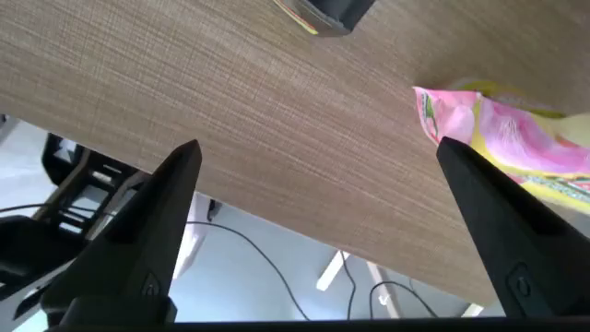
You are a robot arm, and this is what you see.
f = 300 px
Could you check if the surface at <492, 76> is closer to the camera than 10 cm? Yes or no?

No.

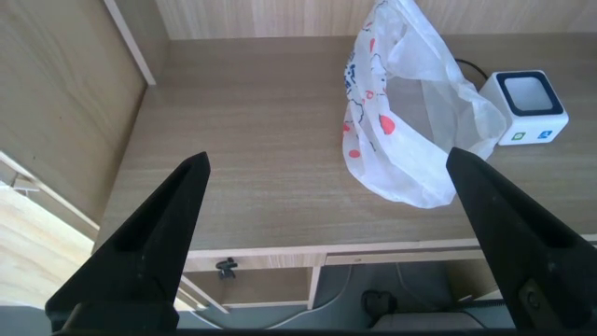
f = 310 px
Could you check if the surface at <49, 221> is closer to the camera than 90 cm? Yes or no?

Yes.

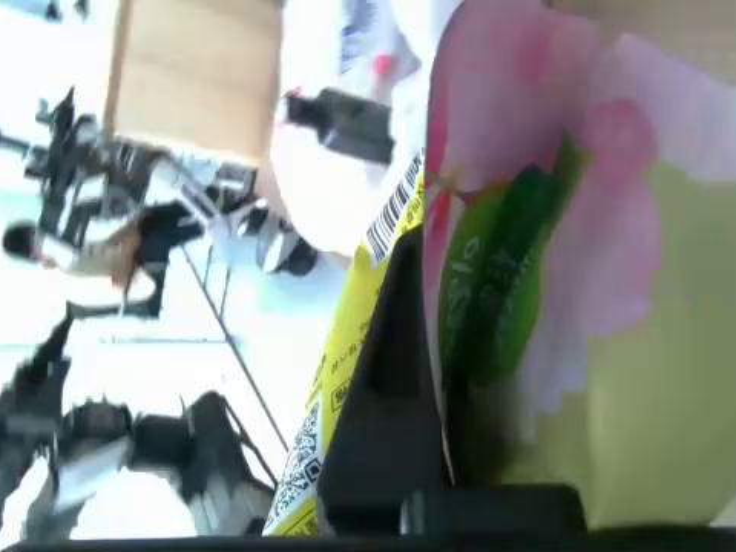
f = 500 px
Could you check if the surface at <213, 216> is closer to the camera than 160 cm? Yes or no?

No.

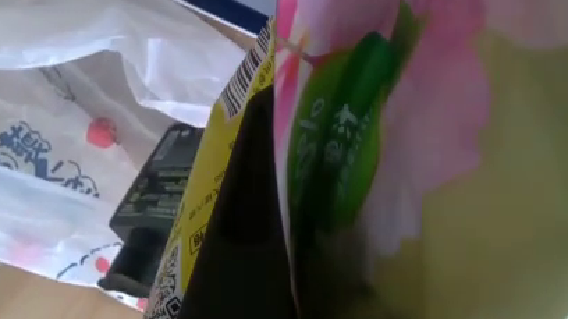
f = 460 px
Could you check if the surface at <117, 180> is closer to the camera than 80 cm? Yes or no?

Yes.

